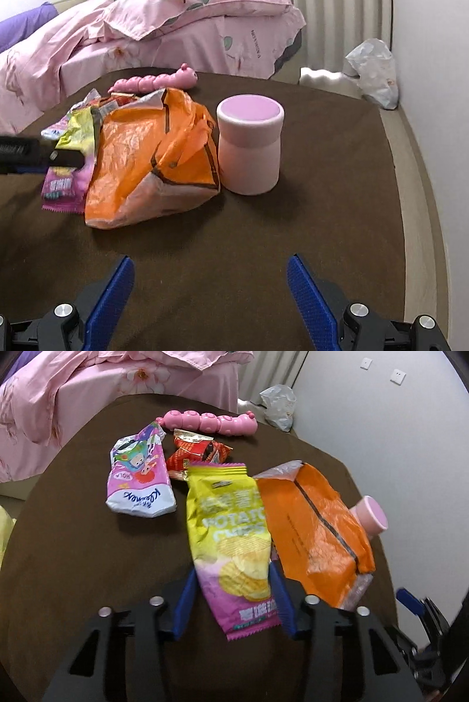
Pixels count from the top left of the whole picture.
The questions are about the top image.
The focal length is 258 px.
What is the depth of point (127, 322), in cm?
13.6
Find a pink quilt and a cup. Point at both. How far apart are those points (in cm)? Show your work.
Pink quilt: pixel (169, 18), depth ≈ 38.0 cm
Cup: pixel (250, 146), depth ≈ 17.7 cm
Gap across the image ≈ 30.1 cm
Depth gap = 38.0 - 17.7 = 20.3 cm
Straight-line distance = sqrt(gap across the image^2 + depth gap^2) = sqrt(30.1^2 + 20.3^2) = 36.3 cm
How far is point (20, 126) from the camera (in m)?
0.90
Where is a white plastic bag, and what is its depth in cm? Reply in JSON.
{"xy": [374, 74], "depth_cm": 121.2}
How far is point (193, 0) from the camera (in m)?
0.40
